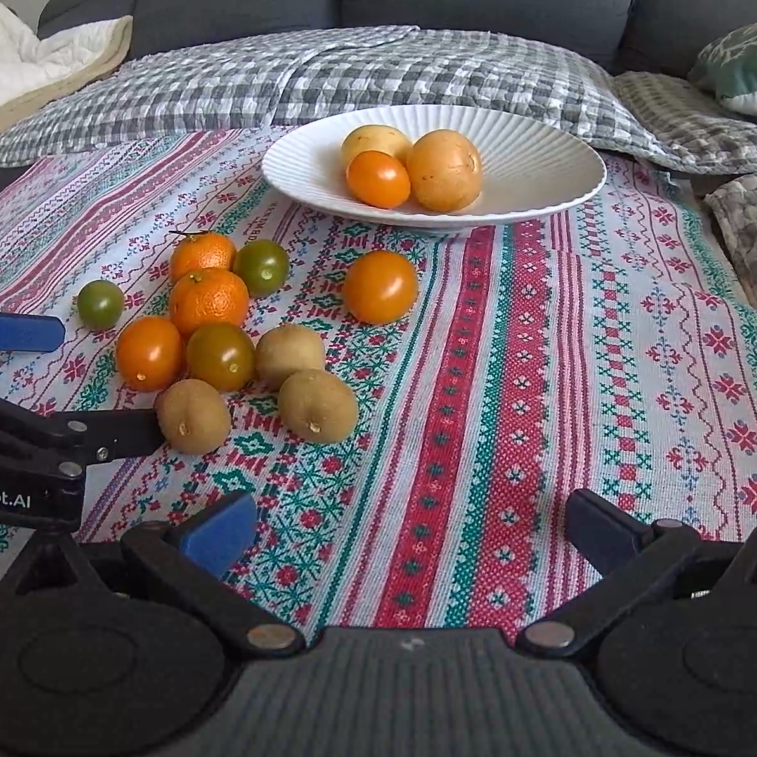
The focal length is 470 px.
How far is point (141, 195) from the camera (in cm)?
32.0
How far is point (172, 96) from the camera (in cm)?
40.5
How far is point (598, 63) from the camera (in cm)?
64.7
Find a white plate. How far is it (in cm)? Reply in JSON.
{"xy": [538, 171], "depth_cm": 28.0}
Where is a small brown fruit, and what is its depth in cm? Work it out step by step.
Position in the image: (316, 402)
Endpoints: (279, 407), (357, 407)
Span in pixels = 357 − 279 = 78 px
True span ≈ 2.8 cm
Distance from the camera = focal length × true span ÷ span in pixels = 470 × 2.8 ÷ 78 = 16.9 cm
